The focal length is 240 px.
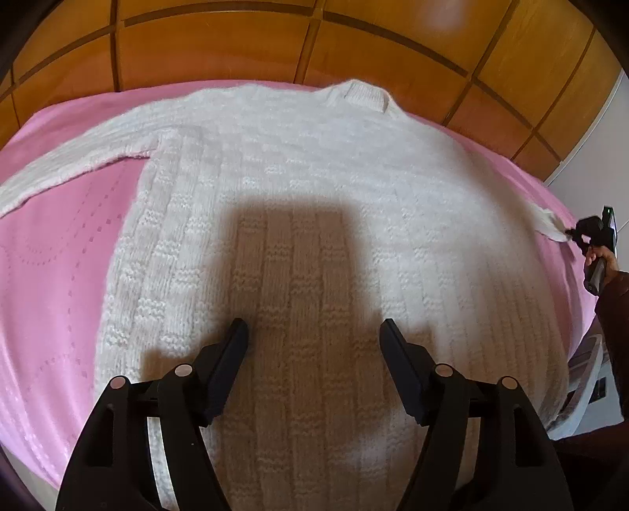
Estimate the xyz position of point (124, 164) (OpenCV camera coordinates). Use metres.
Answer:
(-0.186, -0.096, 0.170)

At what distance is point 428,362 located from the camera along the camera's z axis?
0.080m

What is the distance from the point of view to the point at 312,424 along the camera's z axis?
0.304 feet

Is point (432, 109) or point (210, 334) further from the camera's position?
point (432, 109)

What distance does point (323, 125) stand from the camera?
247 mm

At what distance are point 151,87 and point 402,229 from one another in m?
0.532

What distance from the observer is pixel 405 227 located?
0.177 metres

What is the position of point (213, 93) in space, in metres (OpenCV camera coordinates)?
(-0.128, -0.213, 0.235)

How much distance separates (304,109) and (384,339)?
0.277 meters

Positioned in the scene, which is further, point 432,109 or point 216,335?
point 432,109

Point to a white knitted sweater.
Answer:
(314, 188)

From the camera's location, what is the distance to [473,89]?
43.0 cm

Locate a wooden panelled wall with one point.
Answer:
[274,43]

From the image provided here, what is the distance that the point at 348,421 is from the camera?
9.6 centimetres

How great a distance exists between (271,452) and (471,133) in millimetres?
854

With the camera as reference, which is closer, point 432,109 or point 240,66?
point 240,66

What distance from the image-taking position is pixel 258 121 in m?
0.225

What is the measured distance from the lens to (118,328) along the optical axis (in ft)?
0.286

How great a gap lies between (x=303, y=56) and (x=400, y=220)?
45.1 centimetres

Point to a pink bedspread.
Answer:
[59, 256]
